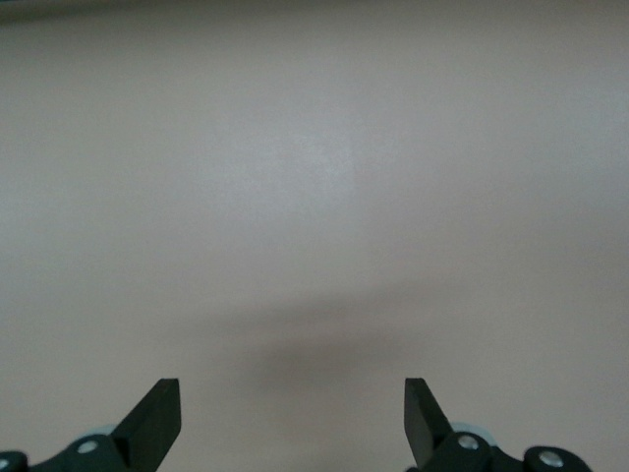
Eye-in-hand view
Let me know the depth of the spot at x=566, y=298. Give it in mm. Number only. -> 582
What's the distance to the spot at x=553, y=63 from the camera position in mm? Number only. -> 564
What's the depth of the spot at x=513, y=320 in this frame in mm? Number only. -> 581
Estimate how far from the lens the spot at x=177, y=64 is. Give it in mm. Number only. -> 551
distance from camera to the spot at x=449, y=205 in mm? Number only. -> 571
How far away from the viewer does the spot at x=158, y=205 sit in mm? Number only. -> 560
How far off is the spot at x=117, y=242 from whoever took this picture in mm? Number only. -> 562
What's the spatial distance between the spot at x=449, y=205 and the spot at x=177, y=64 in mm? Number only. -> 451
